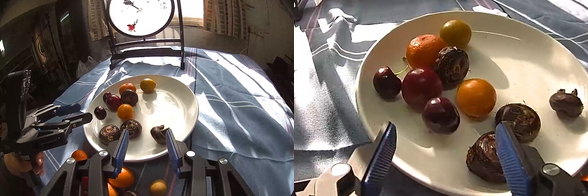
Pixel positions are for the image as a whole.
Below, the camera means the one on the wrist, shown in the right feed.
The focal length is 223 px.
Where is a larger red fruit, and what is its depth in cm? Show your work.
Pixel: (421, 88)
Edges: (404, 100), (436, 74)
Size in pixels = sqrt((436 - 404)^2 + (100 - 74)^2) = 41 px
Physical size ≈ 3.8 cm
Distance = focal length * physical size / size in pixels = 223 * 3.8 / 41 = 20.7 cm
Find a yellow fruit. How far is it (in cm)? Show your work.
Pixel: (455, 33)
Edges: (440, 30), (471, 36)
Size in pixels = sqrt((471 - 440)^2 + (36 - 30)^2) = 32 px
Physical size ≈ 4.1 cm
Distance = focal length * physical size / size in pixels = 223 * 4.1 / 32 = 28.6 cm
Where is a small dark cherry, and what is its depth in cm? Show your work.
Pixel: (387, 82)
Edges: (375, 72), (397, 96)
Size in pixels = sqrt((397 - 375)^2 + (96 - 72)^2) = 33 px
Physical size ≈ 3.1 cm
Distance = focal length * physical size / size in pixels = 223 * 3.1 / 33 = 20.9 cm
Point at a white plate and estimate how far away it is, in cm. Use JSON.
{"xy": [538, 59], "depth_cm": 28.1}
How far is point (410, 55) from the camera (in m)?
0.232
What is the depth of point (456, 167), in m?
0.168
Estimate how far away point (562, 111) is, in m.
0.203
